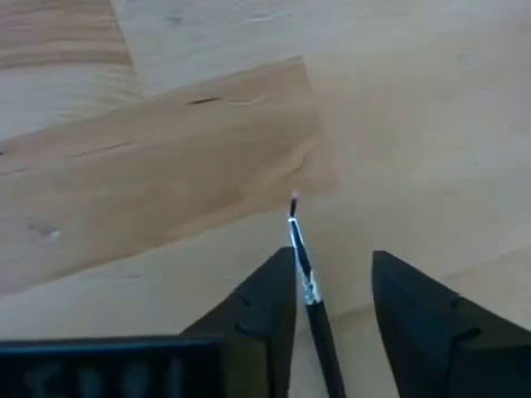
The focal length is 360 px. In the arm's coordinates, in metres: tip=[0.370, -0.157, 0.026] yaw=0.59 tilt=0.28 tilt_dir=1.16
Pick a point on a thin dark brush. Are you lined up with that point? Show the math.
Thin dark brush: pixel (305, 275)
Going straight down, the gripper lands at: (328, 252)
Offset right in the image ≈ -0.008 m
Offset up in the image ≈ -0.008 m
Image right, in the arm's axes = (cos(yaw), sin(yaw)) = (cos(0.59), sin(0.59)) = (0.831, 0.556)
Image up, in the arm's axes = (-sin(yaw), cos(yaw)) = (-0.556, 0.831)
Move = offset right · image right + offset up · image up = -0.008 · (0.831, 0.556) + (-0.008) · (-0.556, 0.831) = (-0.002, -0.011) m
Goal = tip + move = (0.370, -0.157) + (-0.002, -0.011) = (0.368, -0.168) m
Length of the move = √((-0.002)² + (-0.011)²) = 0.011 m
Lined up (within 0.02 m)? 0.011 < 0.02, so yes
